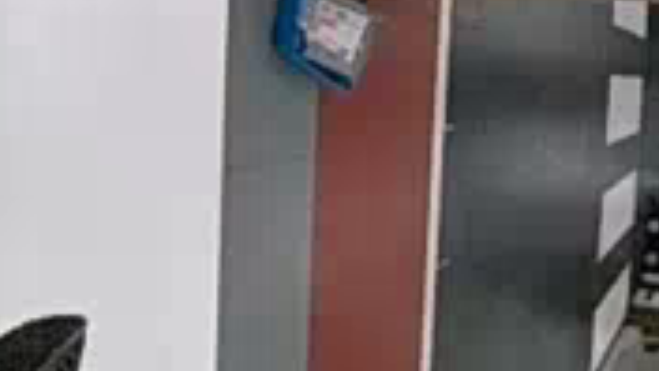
The spot at [200, 91] and the spot at [308, 20] differ in depth, and the closer of them is the spot at [200, 91].
Of the spot at [91, 369] and the spot at [454, 226], the camera is farther from the spot at [454, 226].
A straight line from the spot at [256, 234] to the spot at [91, 369] would be 1.61 meters long.
Of the spot at [514, 271] and the spot at [585, 282], the one with the larger depth is the spot at [585, 282].
Along the camera's viewing axis, the spot at [256, 234] is 1.96 meters out.
The Euclidean distance from the spot at [585, 282] to the spot at [308, 20] measures 4.52 meters.
